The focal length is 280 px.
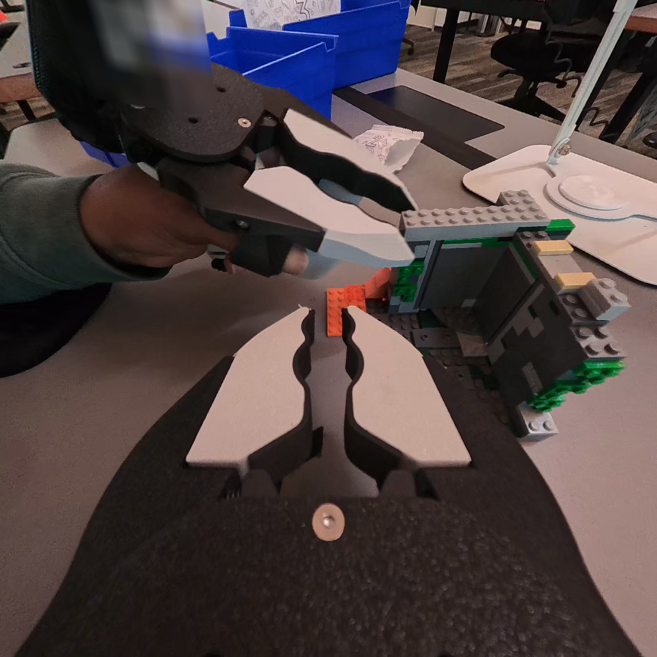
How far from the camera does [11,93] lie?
493 millimetres

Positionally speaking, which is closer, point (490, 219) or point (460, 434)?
point (460, 434)

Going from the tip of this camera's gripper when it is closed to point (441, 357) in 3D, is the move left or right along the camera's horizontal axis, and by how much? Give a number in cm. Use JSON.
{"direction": "right", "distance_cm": 8.1}

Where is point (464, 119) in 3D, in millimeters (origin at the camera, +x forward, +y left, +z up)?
(440, -218, 334)

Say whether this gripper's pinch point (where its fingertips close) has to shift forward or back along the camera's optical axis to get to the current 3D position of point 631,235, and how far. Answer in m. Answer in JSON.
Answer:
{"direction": "forward", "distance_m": 0.116}

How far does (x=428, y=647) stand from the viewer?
3.7 cm

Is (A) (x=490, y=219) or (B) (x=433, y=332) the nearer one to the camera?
(A) (x=490, y=219)

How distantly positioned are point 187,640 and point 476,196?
0.39 meters

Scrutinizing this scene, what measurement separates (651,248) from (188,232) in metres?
0.38

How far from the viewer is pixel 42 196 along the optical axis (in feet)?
0.51

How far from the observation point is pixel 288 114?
149 millimetres

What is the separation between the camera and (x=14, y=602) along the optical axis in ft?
0.45

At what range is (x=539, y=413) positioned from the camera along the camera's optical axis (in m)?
0.16

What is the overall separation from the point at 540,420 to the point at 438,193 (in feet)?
0.88

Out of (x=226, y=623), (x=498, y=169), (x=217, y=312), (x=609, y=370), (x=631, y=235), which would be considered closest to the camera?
(x=226, y=623)

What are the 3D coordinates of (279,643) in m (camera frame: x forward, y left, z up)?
(0.037, 0.007, -0.043)

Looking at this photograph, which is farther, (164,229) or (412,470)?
(164,229)

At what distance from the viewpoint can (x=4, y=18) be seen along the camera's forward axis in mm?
1257

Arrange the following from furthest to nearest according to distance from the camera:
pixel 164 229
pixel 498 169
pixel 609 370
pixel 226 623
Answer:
pixel 498 169 → pixel 164 229 → pixel 609 370 → pixel 226 623

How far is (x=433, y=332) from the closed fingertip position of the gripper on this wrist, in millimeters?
101

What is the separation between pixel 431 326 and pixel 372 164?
0.12 meters

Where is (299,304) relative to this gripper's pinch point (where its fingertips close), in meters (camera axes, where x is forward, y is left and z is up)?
(0.093, 0.025, 0.012)

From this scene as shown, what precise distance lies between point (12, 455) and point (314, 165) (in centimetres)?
26.0

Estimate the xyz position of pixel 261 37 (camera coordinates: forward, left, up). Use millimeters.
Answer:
(412, 100, 435)

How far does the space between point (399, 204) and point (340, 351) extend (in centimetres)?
10.7

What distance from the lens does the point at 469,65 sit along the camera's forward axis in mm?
2954

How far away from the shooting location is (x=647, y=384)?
18.2 cm
